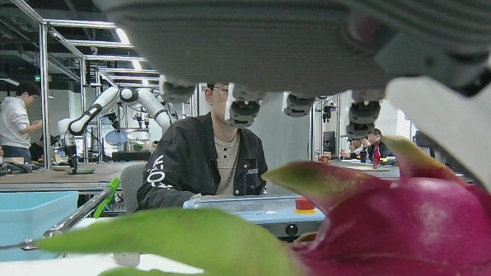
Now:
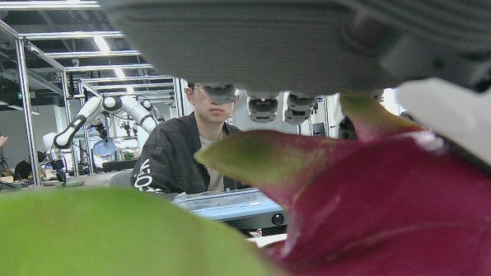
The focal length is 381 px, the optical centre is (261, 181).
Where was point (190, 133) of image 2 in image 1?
[205, 133]
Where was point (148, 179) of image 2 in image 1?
[161, 174]
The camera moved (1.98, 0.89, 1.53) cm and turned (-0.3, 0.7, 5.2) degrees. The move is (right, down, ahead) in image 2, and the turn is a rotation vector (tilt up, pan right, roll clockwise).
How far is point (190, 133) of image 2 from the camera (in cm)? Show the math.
Same point in image 1: (205, 133)
Lens distortion: small
Corrected for the turn = (205, 133) rotated by (0.3, -0.7, -5.2) degrees = (196, 136)
Shift in x = 196 - 190 = 6 px, too small to triangulate
Estimated depth: about 134.4 cm
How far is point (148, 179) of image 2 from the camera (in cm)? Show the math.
Same point in image 1: (161, 174)
Lens distortion: small
Corrected for the turn = (161, 174) rotated by (0.3, -0.7, -5.2) degrees = (156, 181)
Shift in x = 156 - 148 = 8 px, too small to triangulate
Estimated depth: about 120.9 cm
